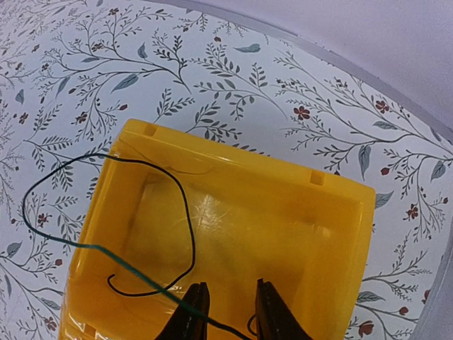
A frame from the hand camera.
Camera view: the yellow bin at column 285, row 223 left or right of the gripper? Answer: I'd say right.
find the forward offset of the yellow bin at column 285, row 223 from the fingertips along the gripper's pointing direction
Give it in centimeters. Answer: 7.9 cm forward.
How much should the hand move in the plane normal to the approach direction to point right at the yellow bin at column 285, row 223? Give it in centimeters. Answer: Move 4.3 cm right and 2.6 cm down.
